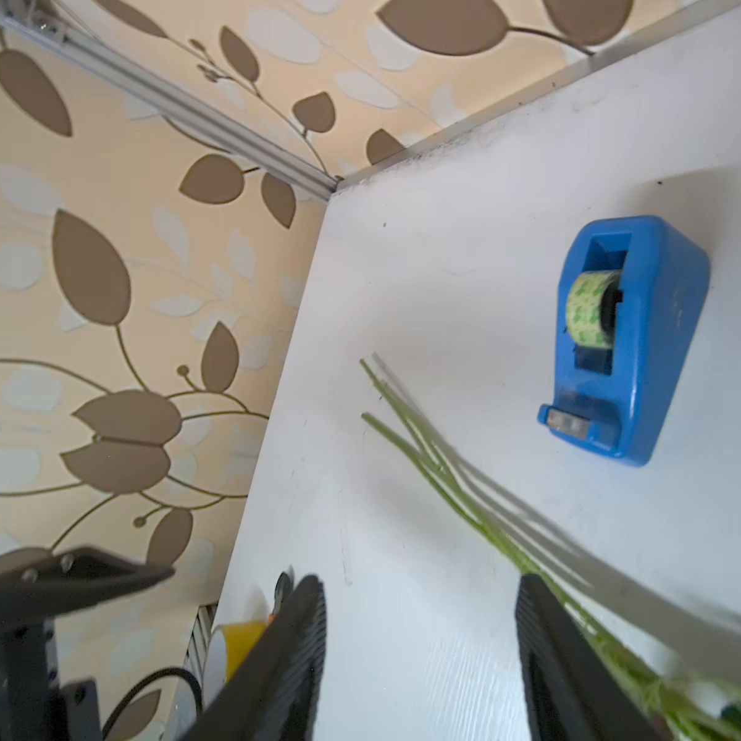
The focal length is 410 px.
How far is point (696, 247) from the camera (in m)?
0.205
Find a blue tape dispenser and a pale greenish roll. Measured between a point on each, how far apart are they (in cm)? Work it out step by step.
Blue tape dispenser: pixel (635, 276), depth: about 19.3 cm
Pale greenish roll: pixel (586, 294), depth: about 20.3 cm
Offset across the image: about 2.0 cm
Depth offset = 20.3 - 19.3 = 1.0 cm
Distance = sqrt(offset across the image^2 + depth offset^2) = sqrt(2.0^2 + 1.0^2) = 2.2 cm
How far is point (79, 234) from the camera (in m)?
0.596
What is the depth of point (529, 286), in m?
0.307
